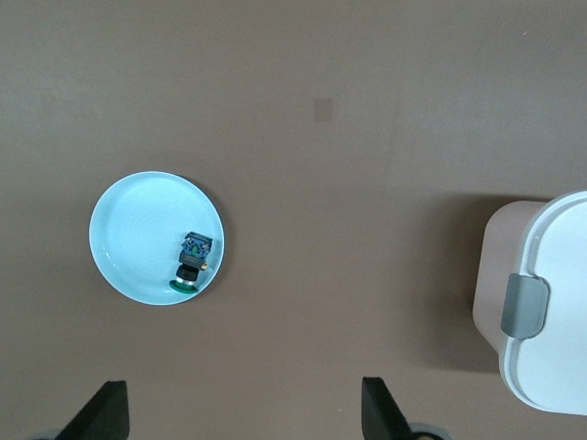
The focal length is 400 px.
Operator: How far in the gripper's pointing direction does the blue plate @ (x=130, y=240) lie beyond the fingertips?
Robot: 0.387 metres
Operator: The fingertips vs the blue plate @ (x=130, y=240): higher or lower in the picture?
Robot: lower
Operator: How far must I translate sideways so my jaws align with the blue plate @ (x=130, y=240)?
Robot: 0.187 metres to the left
